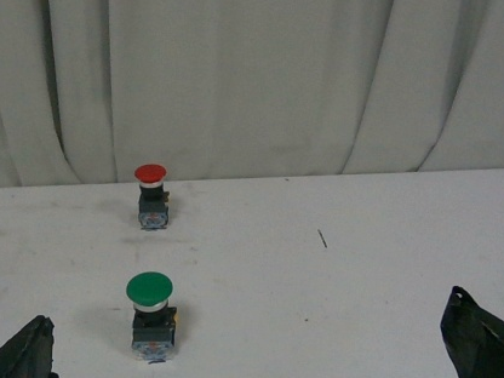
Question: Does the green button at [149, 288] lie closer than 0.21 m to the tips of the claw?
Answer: no

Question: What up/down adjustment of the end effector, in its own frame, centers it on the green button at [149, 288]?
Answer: down 0.183 m

